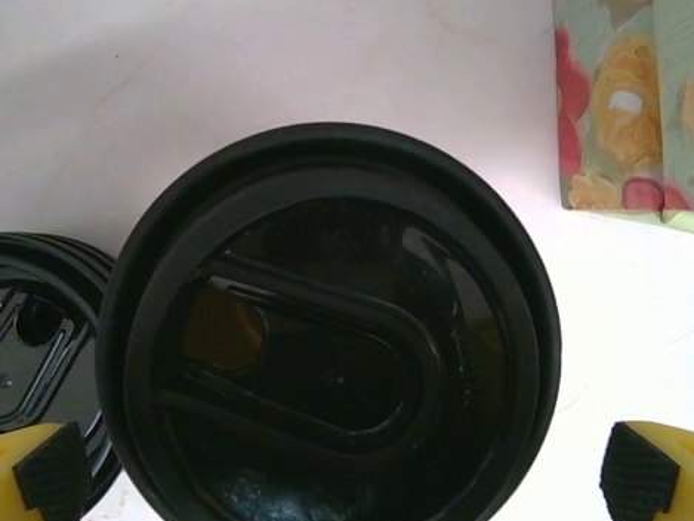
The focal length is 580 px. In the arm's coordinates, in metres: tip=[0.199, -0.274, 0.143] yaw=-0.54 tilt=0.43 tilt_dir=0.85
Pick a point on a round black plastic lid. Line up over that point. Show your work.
Round black plastic lid: at (329, 345)
Spot straight below the gripper: (338, 436)
Offset right in the image ~ -0.001 m
Offset up in the image ~ 0.016 m
Image right, in the arm's axes = (cos(yaw), sin(yaw)) = (cos(-0.54), sin(-0.54)) = (0.858, -0.514)
Image up, in the arm's axes = (-sin(yaw), cos(yaw)) = (0.514, 0.858)
Move = offset right * image right + offset up * image up = -0.001 * (0.858, -0.514) + 0.016 * (0.514, 0.858) = (0.007, 0.014) m
Target = tip + move = (0.199, -0.274) + (0.007, 0.014) = (0.206, -0.260) m
Length of the move = sqrt(0.007**2 + 0.014**2) = 0.016 m
Lined up before the move (within 0.02 m)? 0.016 < 0.02, so yes
